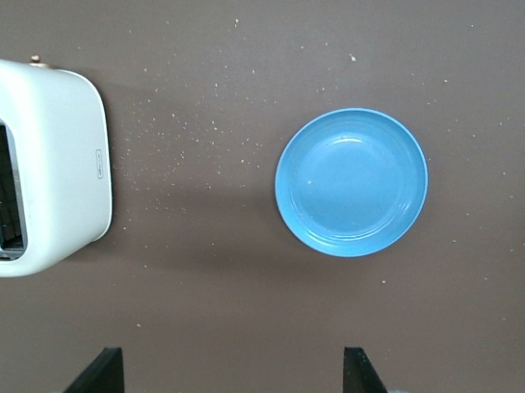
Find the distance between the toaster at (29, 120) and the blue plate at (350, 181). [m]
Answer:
0.378
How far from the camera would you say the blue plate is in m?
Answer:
0.505
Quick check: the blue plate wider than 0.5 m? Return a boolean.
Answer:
False
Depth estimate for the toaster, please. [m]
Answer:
0.354
